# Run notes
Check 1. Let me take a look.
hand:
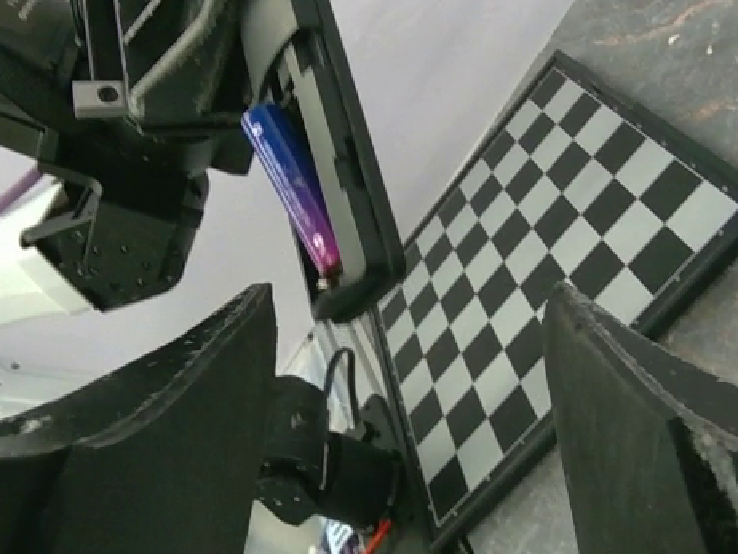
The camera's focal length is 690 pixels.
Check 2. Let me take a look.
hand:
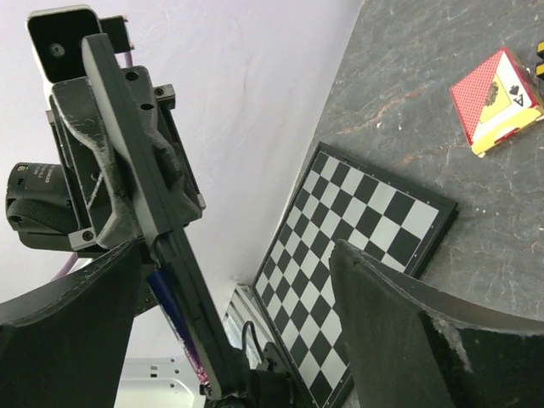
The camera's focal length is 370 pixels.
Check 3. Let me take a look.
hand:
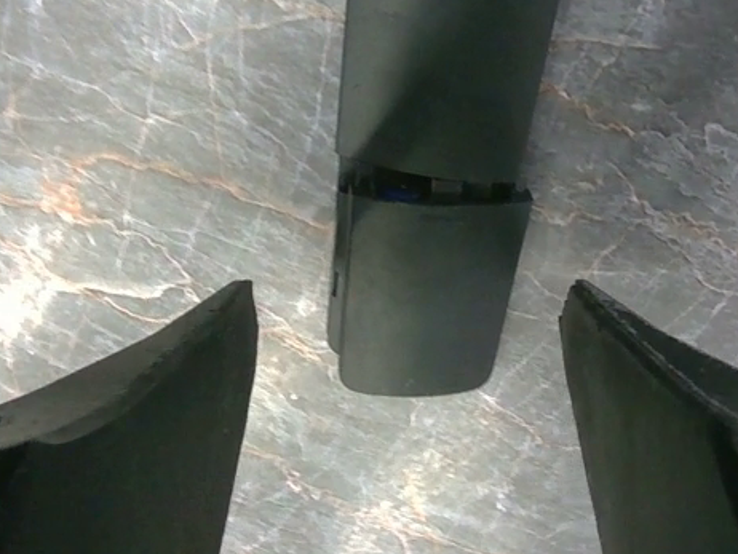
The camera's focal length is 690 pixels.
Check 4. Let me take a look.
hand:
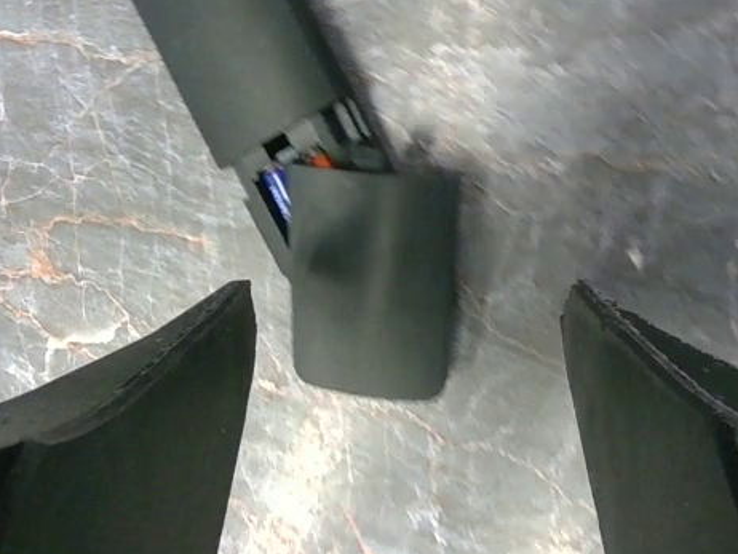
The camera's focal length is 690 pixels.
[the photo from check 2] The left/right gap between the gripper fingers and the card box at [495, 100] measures 26 cm right.
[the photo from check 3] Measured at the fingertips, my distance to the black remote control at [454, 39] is 6 cm.
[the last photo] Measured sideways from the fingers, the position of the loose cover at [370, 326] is 1 cm left.
